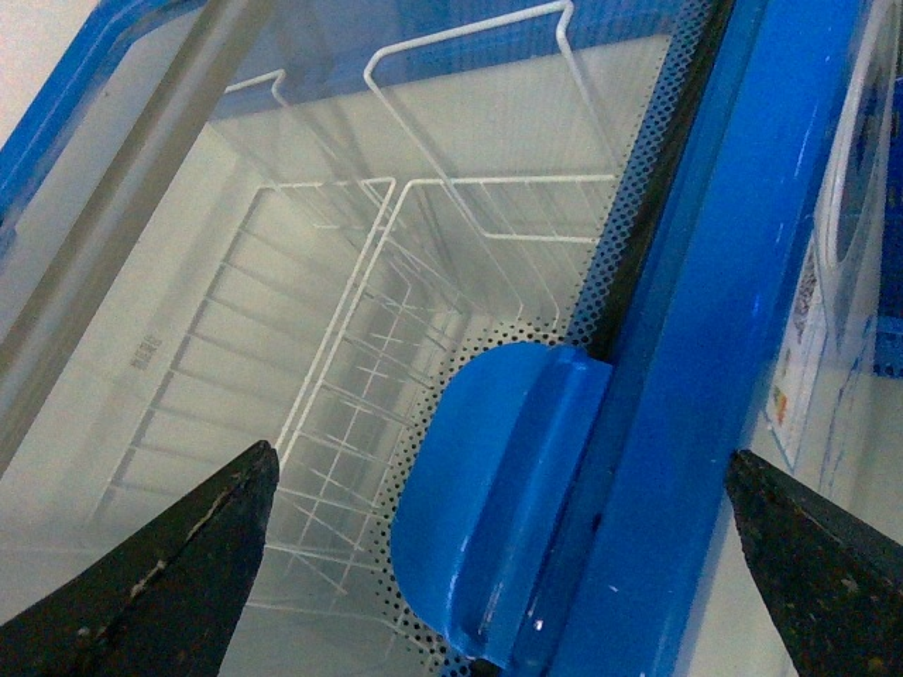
how far in front of the tool tip is the handle at (494, 494), along the approach
Answer in m. No need to be exact. Answer: approximately 0.02 metres
Would the tool's pointing direction hit within 0.01 metres of the handle at (494, 494)? Write 1 for yes and 0 for no. Answer: 0
